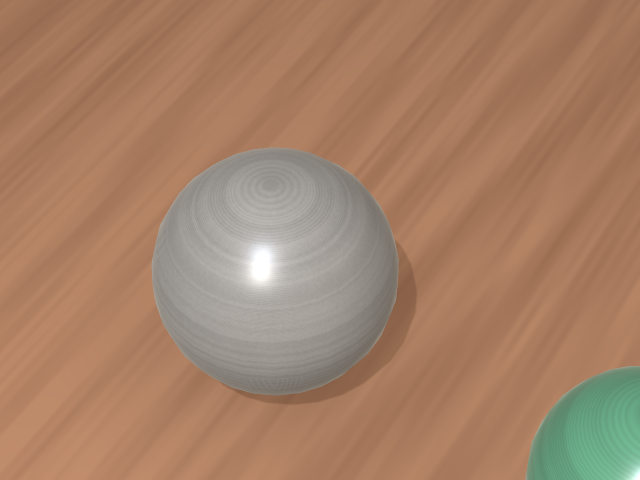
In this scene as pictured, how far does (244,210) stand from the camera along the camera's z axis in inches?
13.42

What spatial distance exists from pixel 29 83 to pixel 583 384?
0.235 m

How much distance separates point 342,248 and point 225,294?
3.1 cm

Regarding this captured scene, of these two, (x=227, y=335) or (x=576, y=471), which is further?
(x=227, y=335)

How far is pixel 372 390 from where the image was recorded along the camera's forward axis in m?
0.384

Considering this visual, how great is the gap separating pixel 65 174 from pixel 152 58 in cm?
6.1

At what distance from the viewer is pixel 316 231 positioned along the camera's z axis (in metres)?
0.340

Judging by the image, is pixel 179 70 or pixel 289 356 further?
pixel 179 70

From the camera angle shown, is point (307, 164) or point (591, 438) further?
point (307, 164)

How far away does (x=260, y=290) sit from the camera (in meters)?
0.337

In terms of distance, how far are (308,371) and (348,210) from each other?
4.3 cm

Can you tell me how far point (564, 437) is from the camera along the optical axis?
31.7 centimetres

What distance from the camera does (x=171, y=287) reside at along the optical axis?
349 millimetres

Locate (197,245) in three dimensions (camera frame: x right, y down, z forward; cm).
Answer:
(-3.1, 0.1, 34.3)

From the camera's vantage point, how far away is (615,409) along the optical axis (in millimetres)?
313

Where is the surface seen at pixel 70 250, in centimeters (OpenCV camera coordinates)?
(-7.7, 0.3, 42.0)

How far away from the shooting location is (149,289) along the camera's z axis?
40.9cm
